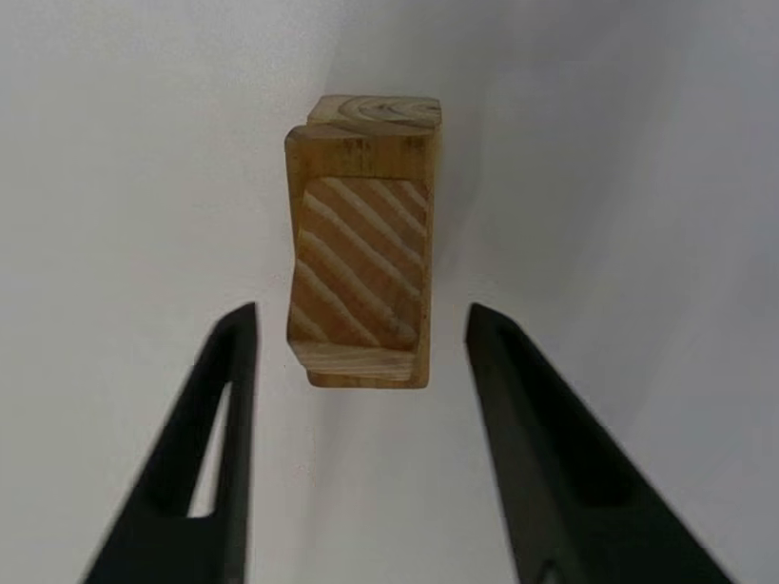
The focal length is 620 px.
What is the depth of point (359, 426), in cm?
21.2
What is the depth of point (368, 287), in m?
0.127
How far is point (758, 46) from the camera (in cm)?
13.7
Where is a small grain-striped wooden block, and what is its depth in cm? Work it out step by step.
Pixel: (364, 146)
Edge pixels: (294, 239), (430, 244)
Size in the image = √((430 − 294)² + (244 − 239)²) = 136 px
Real size ≈ 2.8 cm
Depth = focal length × real size / size in the image = 620 × 2.8 / 136 = 12.8 cm
